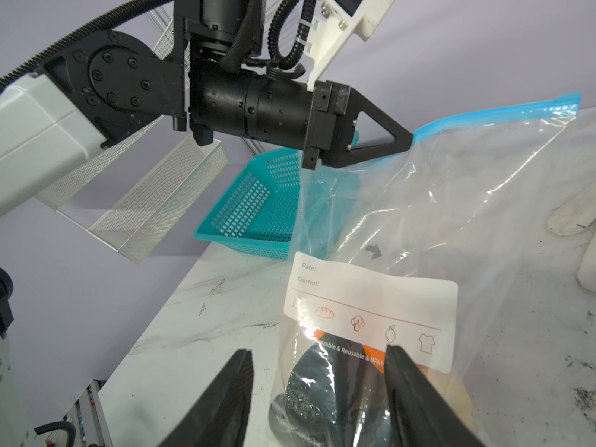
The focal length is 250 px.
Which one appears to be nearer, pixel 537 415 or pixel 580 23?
pixel 537 415

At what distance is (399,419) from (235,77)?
0.778 ft

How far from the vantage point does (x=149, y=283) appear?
71.2 centimetres

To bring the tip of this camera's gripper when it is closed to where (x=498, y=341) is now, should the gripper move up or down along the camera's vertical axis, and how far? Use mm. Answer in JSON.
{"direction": "down", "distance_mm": 63}

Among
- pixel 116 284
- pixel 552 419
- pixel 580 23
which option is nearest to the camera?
pixel 552 419

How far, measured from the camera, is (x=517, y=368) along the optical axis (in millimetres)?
220

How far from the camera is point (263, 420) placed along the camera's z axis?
335mm

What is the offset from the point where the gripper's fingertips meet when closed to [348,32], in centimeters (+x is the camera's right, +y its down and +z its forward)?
(3.4, -18.7, 9.4)

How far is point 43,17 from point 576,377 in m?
0.979

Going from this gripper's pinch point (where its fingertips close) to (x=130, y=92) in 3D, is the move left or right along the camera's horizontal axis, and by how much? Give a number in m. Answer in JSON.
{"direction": "left", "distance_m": 0.125}

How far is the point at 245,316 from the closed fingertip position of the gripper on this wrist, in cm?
41.2

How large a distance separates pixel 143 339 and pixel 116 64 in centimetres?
62.2

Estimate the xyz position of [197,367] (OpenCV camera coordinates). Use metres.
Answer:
(-0.176, 0.239, 0.468)

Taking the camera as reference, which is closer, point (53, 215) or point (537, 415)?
point (537, 415)

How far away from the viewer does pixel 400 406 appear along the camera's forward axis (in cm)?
7.9

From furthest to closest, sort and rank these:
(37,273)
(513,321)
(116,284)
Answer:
(116,284) → (37,273) → (513,321)

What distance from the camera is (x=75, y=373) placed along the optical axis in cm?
63.0

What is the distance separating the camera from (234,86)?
0.213m

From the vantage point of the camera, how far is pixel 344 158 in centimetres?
23.0

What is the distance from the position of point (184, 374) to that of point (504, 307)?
505 millimetres

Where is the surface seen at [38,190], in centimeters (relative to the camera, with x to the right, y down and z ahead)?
(-19.3, -2.3, 20.1)

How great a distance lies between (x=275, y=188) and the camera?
69.6 centimetres

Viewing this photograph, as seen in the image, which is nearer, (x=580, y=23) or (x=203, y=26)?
(x=203, y=26)

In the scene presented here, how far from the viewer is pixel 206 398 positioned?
0.073 m

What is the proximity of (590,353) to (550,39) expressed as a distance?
38.3 cm

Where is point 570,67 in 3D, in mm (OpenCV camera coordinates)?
(396, -212, 327)

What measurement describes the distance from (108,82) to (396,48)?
17.69 inches
